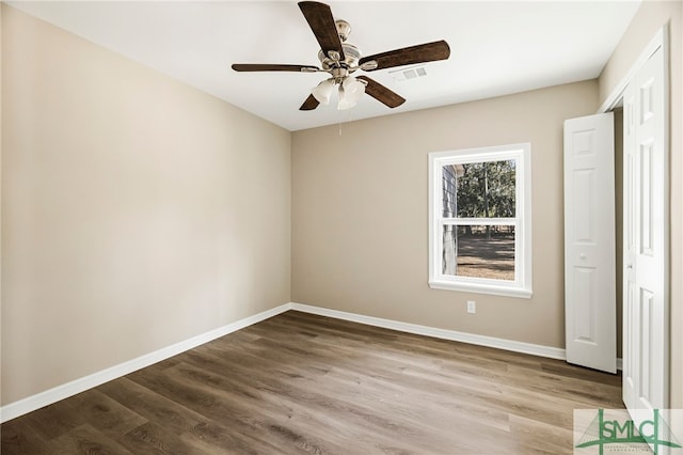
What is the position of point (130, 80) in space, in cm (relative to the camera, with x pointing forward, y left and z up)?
(266, 182, 127)

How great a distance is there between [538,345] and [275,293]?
3206 millimetres

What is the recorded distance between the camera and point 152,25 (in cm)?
218

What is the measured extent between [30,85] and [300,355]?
2.99 m

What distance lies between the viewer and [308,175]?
4.50 m

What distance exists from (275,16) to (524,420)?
3.16 m

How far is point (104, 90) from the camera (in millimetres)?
2496

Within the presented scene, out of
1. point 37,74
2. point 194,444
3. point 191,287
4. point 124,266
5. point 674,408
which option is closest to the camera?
point 674,408

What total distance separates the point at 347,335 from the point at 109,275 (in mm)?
2416

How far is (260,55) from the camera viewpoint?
2551 millimetres

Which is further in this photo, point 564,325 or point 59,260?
point 564,325

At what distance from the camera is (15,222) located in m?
2.04

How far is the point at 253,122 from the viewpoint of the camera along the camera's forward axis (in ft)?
13.0

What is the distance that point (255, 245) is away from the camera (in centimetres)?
406

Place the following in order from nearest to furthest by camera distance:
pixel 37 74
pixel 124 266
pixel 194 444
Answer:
pixel 194 444
pixel 37 74
pixel 124 266

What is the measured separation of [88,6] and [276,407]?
2985 millimetres

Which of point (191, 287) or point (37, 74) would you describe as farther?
point (191, 287)

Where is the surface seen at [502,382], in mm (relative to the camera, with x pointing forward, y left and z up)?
(2529, -1319, -1275)

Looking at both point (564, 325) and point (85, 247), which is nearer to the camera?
point (85, 247)

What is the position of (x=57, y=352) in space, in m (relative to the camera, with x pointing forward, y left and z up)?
(2.24, 2.07, -0.91)

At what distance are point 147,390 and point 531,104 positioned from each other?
4316 millimetres

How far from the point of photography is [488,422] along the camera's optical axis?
203 cm

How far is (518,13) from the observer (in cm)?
202
